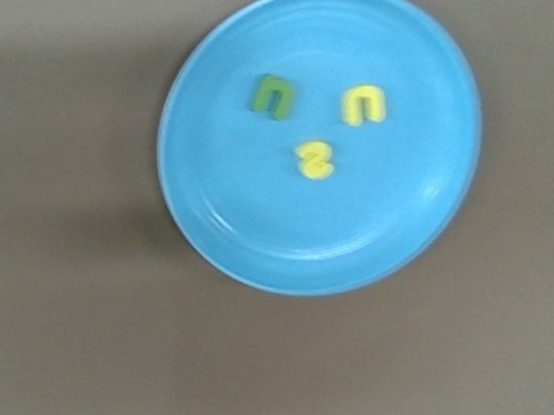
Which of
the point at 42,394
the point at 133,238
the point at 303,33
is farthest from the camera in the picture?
the point at 42,394

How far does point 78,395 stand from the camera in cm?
46.7

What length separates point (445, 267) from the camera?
1.567 ft

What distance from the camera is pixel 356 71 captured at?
16.02 inches

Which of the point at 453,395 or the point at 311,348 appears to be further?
the point at 453,395

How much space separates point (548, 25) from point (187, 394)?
1.159ft

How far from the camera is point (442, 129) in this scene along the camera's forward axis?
42.2 centimetres

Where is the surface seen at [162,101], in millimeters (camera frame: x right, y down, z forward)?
(-72, -66, 398)

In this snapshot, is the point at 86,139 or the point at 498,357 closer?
the point at 86,139

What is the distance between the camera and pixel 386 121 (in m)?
0.42

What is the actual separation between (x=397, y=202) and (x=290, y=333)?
12.5 centimetres

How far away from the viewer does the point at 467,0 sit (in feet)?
1.34

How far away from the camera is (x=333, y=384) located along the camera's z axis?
50.1 centimetres

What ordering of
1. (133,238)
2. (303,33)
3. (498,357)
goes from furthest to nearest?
(498,357)
(133,238)
(303,33)

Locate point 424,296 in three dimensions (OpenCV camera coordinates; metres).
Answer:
(0.107, 0.066, 0.484)

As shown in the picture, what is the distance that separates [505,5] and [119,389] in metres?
0.37

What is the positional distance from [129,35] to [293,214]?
15.5 centimetres

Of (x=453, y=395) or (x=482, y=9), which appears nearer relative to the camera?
(x=482, y=9)

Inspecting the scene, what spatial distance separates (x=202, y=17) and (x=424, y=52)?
134 millimetres

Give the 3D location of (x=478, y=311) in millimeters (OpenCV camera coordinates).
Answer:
(150, 79, 497)

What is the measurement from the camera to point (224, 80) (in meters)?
0.39

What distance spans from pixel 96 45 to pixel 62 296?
175mm

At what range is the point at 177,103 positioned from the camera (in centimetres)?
38.0
